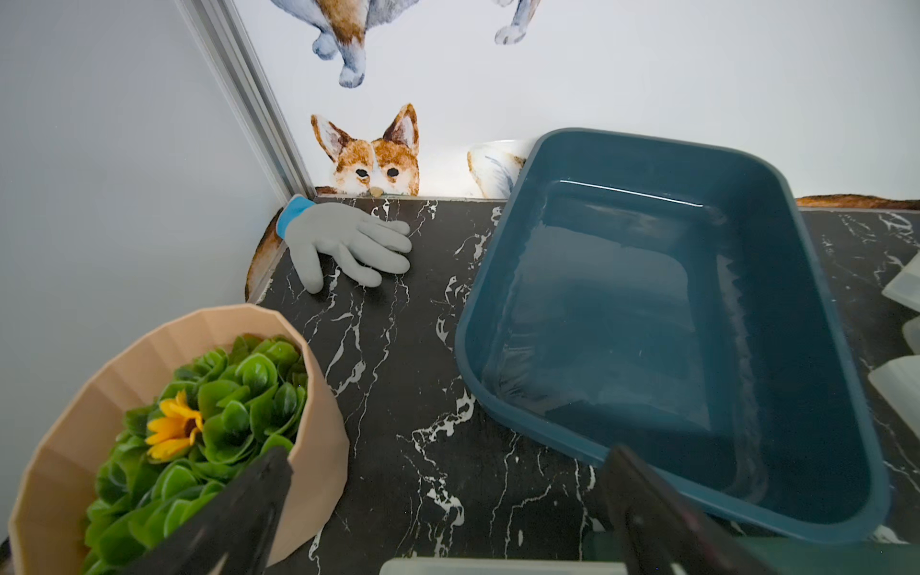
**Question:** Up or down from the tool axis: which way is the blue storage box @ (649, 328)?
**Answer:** Shift down.

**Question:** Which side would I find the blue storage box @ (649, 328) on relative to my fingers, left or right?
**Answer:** Right, that's it.

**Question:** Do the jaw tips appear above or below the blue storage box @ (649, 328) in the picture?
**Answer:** In the picture, the jaw tips are below the blue storage box @ (649, 328).

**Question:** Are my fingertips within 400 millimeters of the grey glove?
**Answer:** yes

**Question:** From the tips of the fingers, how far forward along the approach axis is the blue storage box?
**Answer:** It's 192 millimeters.

